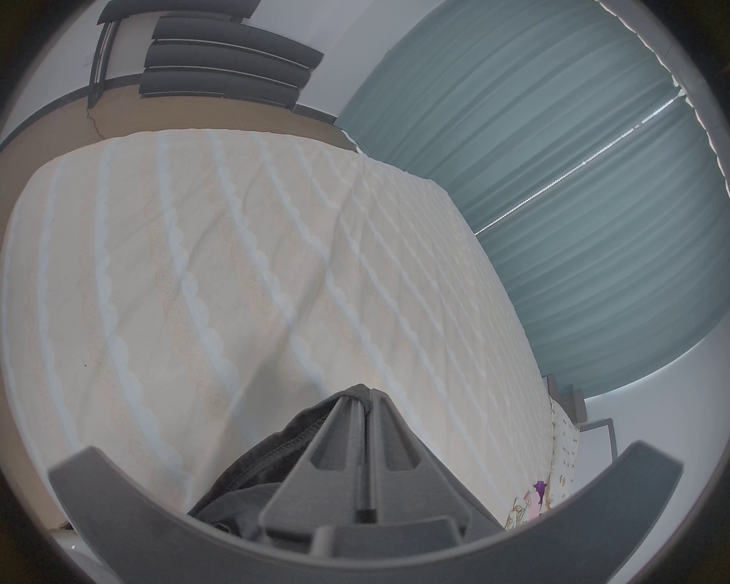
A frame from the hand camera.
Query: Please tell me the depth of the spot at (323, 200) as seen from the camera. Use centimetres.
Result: Approx. 30.1 centimetres
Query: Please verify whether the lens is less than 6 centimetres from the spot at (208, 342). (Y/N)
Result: N
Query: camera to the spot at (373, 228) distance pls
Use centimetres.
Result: Approx. 35.4 centimetres
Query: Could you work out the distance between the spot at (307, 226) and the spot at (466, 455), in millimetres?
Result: Approx. 453 millimetres
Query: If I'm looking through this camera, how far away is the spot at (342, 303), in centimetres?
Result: Approx. 23.8 centimetres
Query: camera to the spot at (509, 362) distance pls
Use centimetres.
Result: Approx. 55.3 centimetres
